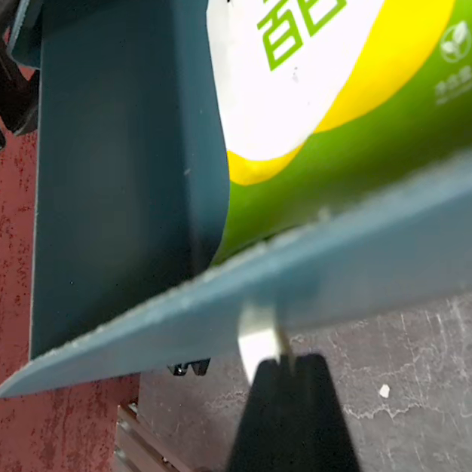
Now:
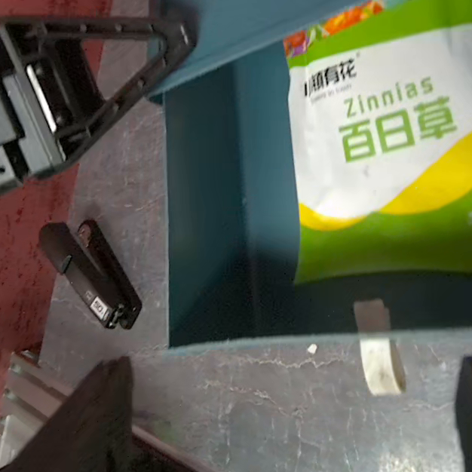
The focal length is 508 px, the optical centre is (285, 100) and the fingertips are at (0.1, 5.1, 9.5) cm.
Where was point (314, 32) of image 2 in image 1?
out of view
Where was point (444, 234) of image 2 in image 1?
[401, 133]
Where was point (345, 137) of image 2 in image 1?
[265, 35]
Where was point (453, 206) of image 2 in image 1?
[413, 84]
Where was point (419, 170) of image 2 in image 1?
[359, 43]
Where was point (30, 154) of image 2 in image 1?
out of view
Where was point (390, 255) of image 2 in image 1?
[332, 190]
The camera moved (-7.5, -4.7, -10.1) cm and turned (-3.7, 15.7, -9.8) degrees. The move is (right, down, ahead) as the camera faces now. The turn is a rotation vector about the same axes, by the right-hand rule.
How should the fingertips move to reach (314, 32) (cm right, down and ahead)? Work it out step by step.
In image 1: out of view, so can't triangulate
Depth by eye ≈ 27.0 cm
Right of the camera ≈ 1.5 cm
Down from the camera ≈ -3.4 cm
Offset = (right, down, depth) - fingertips = (1.5, -3.4, 27.0) - (0.1, 5.1, 9.5) = (1.4, -8.5, 17.5) cm
Is that point where the fingertips would close? no
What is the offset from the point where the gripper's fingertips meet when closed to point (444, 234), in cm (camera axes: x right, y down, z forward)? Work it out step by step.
In image 1: (401, 133)
Lens distortion: small
Corrected for the turn = (401, 133) rotated by (3.7, -15.7, 9.8) degrees = (256, 107)
Parallax in x = 256 - 444 = -188 px
Pixels from centre = 256 - 285 = -29 px
Depth = (focal length * move right - pixels from centre * move ahead) / parallax = (508 * (-7.5) - (-29) * (-10.1)) / (-188) = (-3810 - 292.9) / (-188) = -4102.9 / (-188) = 21.8 cm
Right of the camera ≈ 6.8 cm
Down from the camera ≈ 5.4 cm
Offset = (right, down, depth) - fingertips = (6.8, 5.4, 21.8) - (0.1, 5.1, 9.5) = (6.7, 0.3, 12.3) cm
Is that point where the fingertips would close? no
